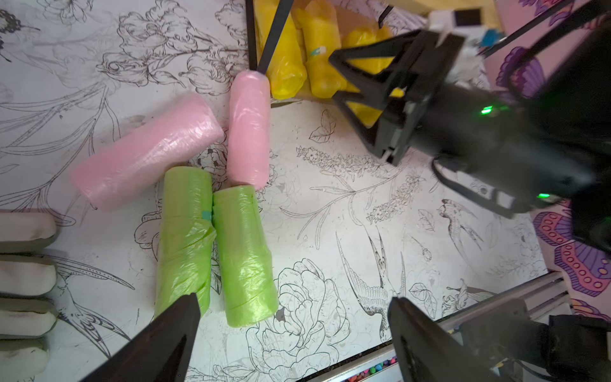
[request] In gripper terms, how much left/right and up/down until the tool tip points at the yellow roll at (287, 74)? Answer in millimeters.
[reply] Left 10 mm, up 84 mm
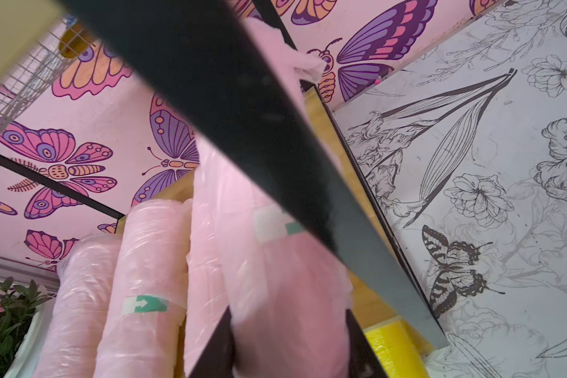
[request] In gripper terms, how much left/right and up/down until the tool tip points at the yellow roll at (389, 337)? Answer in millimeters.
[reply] Right 91 mm, down 145 mm
